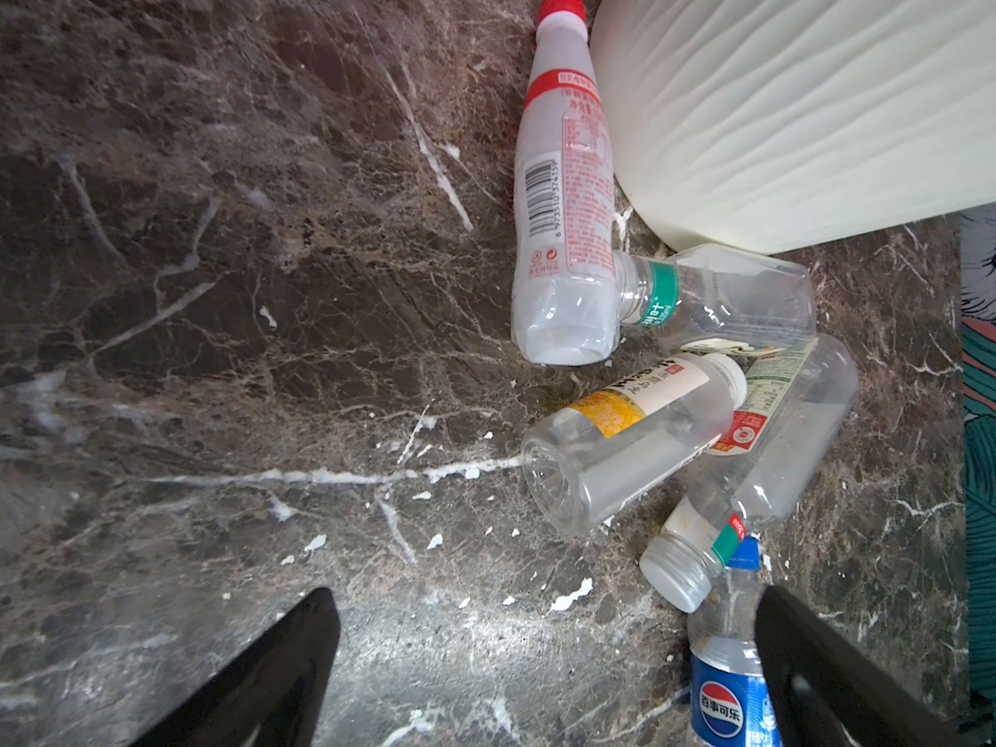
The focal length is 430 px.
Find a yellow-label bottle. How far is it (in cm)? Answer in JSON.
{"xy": [625, 433], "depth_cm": 21.2}
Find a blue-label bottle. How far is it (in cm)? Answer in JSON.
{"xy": [729, 689], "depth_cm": 25.5}
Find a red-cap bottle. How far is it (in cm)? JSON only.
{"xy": [562, 196], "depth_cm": 20.6}
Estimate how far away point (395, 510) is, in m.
0.21
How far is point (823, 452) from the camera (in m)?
0.28
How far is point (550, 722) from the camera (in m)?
0.24
